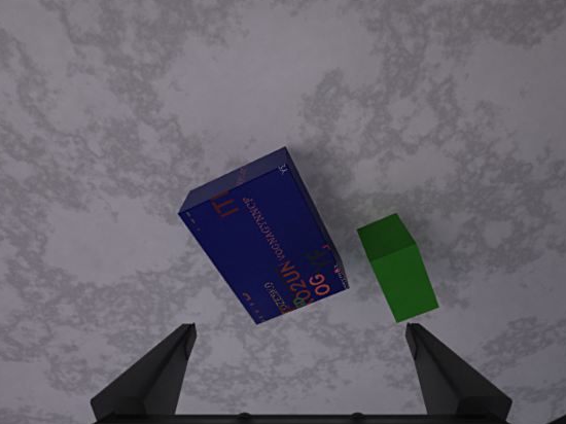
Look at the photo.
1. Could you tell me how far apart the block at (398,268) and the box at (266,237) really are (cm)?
It's about 8 cm.
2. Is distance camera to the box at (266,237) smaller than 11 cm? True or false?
false
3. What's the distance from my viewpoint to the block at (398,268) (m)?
Somewhere near 0.22 m.
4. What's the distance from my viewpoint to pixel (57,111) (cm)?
I'd estimate 22 cm.
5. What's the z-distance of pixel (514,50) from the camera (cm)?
20 cm from the camera.
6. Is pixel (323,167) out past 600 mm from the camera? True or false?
false
